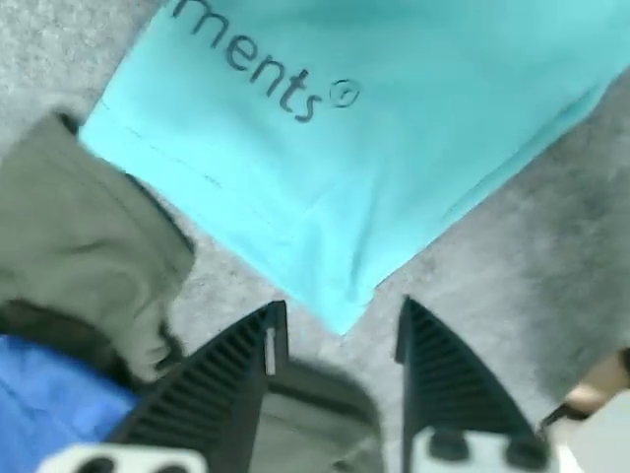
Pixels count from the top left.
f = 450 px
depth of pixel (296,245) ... 19.8 centimetres
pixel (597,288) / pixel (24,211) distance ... 26.7 centimetres
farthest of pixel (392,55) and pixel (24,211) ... Pixel (24,211)
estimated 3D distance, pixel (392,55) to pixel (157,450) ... 14.4 centimetres
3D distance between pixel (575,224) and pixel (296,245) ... 12.6 centimetres
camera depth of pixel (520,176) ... 18.9 centimetres
